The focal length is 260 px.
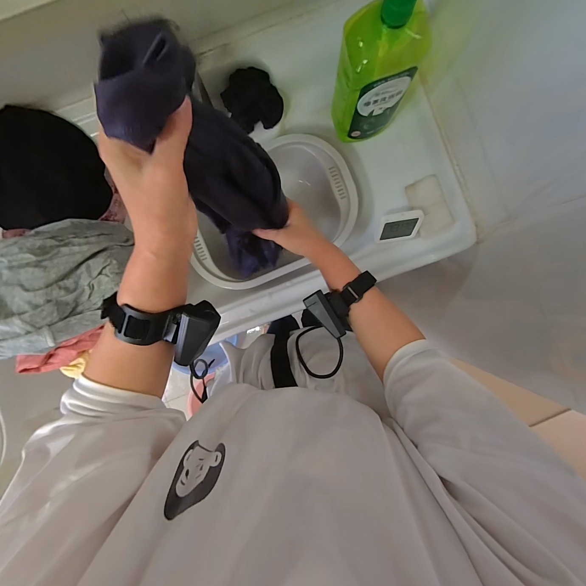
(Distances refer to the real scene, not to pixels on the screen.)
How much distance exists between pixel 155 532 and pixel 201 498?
3.5cm

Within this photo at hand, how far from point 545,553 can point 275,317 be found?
16.39 inches

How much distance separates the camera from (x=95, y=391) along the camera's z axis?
9.97 inches

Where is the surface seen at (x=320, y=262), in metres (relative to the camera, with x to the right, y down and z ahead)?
(0.039, -0.044, 0.372)

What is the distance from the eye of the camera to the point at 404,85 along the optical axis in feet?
1.276

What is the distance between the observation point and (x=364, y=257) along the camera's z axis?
52.6 centimetres

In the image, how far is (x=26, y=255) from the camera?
0.365 m

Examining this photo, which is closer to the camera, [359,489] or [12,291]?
[359,489]

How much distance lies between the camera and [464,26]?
0.398 m

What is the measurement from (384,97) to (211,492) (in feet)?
1.752

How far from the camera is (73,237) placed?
42.6cm

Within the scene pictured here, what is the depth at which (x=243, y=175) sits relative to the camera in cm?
25.9

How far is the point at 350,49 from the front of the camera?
0.362 metres

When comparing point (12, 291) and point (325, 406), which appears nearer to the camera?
point (325, 406)

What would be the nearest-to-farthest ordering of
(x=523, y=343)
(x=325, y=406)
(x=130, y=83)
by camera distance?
1. (x=130, y=83)
2. (x=325, y=406)
3. (x=523, y=343)

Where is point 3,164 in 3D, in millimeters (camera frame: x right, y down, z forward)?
(-451, -200, 410)

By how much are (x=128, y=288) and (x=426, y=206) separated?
51.4 centimetres

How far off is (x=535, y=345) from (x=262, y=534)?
65.7 centimetres

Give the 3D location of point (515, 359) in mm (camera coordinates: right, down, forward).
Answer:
(537, 162, 635)

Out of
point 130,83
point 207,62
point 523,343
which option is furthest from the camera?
point 523,343

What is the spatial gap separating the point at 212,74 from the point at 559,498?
0.667 meters

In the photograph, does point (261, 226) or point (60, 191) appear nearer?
point (261, 226)

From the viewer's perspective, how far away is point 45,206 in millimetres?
440
